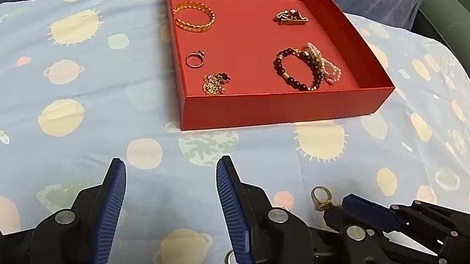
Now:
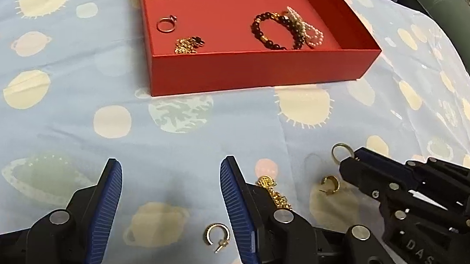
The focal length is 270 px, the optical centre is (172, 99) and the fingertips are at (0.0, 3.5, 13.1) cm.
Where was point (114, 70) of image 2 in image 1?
[145, 103]
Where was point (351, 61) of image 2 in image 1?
[366, 98]
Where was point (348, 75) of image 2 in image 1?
[363, 110]
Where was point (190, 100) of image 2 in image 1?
[217, 135]
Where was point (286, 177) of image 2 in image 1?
[301, 208]
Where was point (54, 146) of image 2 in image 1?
[89, 174]
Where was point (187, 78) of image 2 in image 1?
[216, 116]
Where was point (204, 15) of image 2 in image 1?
[230, 50]
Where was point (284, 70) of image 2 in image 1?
[303, 108]
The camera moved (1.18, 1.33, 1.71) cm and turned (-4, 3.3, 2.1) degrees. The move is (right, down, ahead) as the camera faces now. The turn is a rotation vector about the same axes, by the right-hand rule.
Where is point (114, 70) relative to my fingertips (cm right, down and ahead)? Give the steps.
Same point in image 1: (145, 103)
Lens distortion: too large to triangulate
Depth by eye: about 23.5 cm
Right of the camera: about -5.2 cm
Down from the camera: about -2.6 cm
From the fingertips = (right, down, depth) - fingertips = (-5.2, -2.6, 23.5) - (0.0, 3.5, 13.1) = (-5.2, -6.1, 10.4) cm
Would closing now pinch that exact spot? no
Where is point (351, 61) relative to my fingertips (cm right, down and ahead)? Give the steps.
Same point in image 1: (366, 98)
Lens distortion: too large to triangulate
Depth by eye: about 22.4 cm
Right of the camera: about 17.9 cm
Down from the camera: about -3.8 cm
From the fingertips = (right, down, depth) - fingertips = (17.9, -3.8, 22.4) - (0.0, 3.5, 13.1) = (17.9, -7.3, 9.3) cm
Would closing now pinch that exact spot? no
